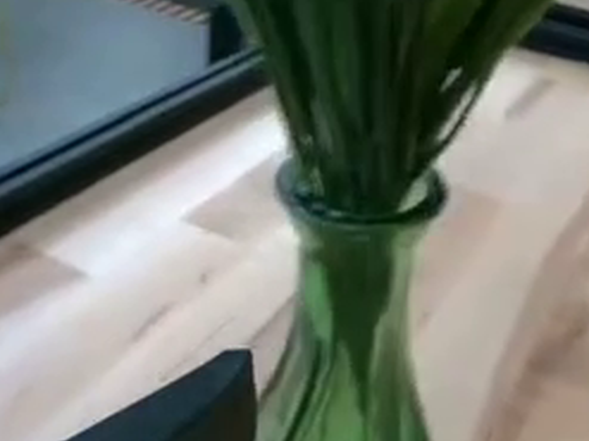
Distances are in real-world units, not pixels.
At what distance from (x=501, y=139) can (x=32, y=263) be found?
271 mm

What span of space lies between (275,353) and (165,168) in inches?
5.98

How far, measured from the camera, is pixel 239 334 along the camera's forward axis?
313 millimetres

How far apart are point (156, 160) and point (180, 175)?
0.065 ft

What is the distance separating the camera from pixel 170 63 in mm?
2648

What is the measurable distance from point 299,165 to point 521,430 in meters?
0.17

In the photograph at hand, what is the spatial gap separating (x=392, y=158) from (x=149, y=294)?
0.694 ft

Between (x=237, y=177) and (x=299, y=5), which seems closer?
(x=299, y=5)

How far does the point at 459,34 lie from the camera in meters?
0.13

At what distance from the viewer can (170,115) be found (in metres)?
0.45

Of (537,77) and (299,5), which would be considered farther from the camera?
(537,77)

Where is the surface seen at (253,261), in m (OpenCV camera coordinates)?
(-0.017, 0.018, 0.354)

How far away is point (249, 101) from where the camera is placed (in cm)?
48.7

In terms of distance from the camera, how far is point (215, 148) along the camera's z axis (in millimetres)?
438

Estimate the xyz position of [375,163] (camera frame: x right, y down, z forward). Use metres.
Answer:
(0.015, -0.010, 0.142)

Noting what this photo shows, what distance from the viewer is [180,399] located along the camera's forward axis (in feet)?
0.29

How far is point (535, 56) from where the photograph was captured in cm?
57.4

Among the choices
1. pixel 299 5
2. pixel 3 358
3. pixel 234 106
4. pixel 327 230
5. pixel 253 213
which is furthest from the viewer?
pixel 234 106

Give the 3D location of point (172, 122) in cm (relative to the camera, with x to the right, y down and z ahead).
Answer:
(-6.5, -5.4, 44.7)

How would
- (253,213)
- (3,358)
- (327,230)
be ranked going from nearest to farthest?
(327,230)
(3,358)
(253,213)

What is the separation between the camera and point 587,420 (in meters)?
0.27

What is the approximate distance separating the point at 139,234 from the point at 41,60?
242.8cm
